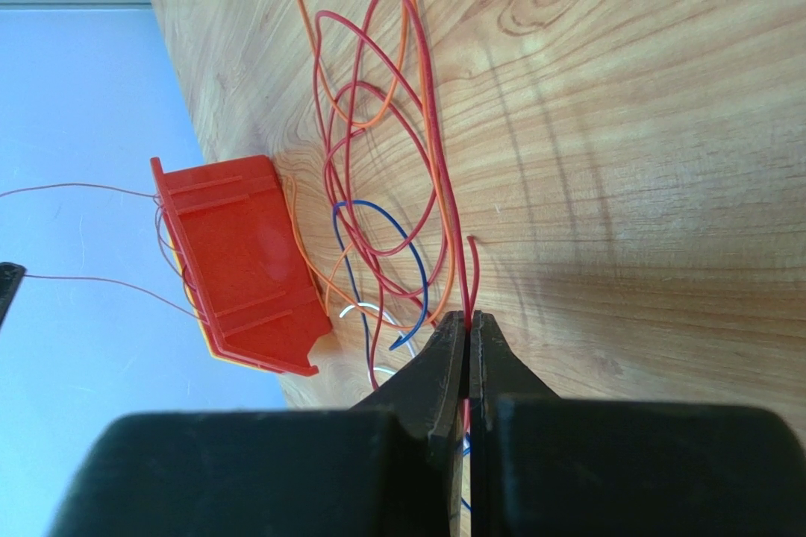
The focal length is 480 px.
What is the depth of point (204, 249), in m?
0.332
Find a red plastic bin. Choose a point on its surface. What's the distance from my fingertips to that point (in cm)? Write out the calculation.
Where the fingertips would meet: pixel (464, 322), depth: about 14.9 cm
Red plastic bin: pixel (252, 289), depth: about 34.2 cm
Ahead = object depth - fingertip depth = 34.2 - 14.9 = 19.3 cm
Right of the fingertips: about -15.2 cm
Down from the fingertips: about -0.1 cm
Straight-line distance = sqrt(ahead^2 + right^2 + down^2) = sqrt(19.3^2 + (-15.2)^2 + (-0.1)^2) = 24.6 cm
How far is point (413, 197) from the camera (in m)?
0.200
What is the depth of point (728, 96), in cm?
8.8
